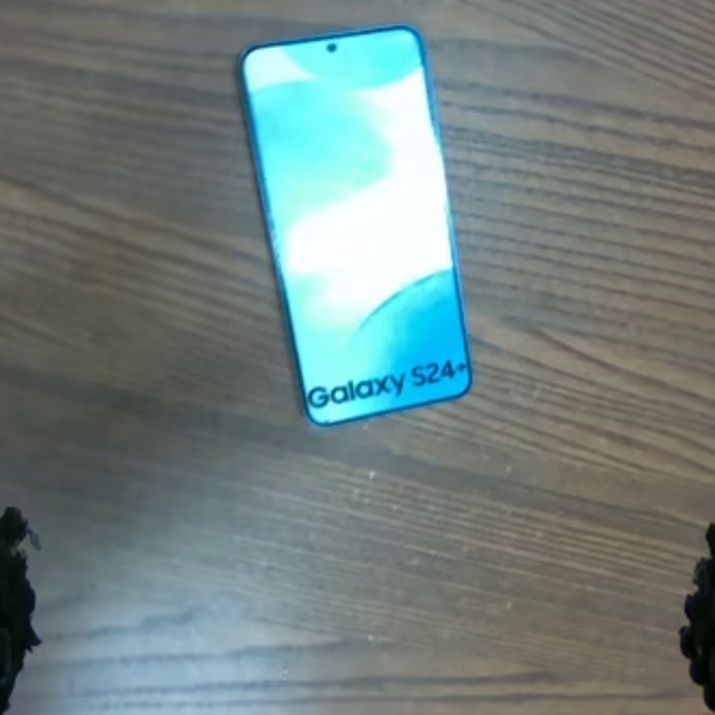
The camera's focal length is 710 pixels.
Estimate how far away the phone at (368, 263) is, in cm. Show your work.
Actual size ≈ 15.6 cm
Edge pixels: (327, 35), (395, 410)
Size in the image = √((395 − 327)² + (410 − 35)²) = 381 px
Depth = focal length × actual size / size in the image = 710 × 15.6 / 381 = 29.1 cm
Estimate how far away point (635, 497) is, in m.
0.345
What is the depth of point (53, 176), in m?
0.274
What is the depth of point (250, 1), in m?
0.279
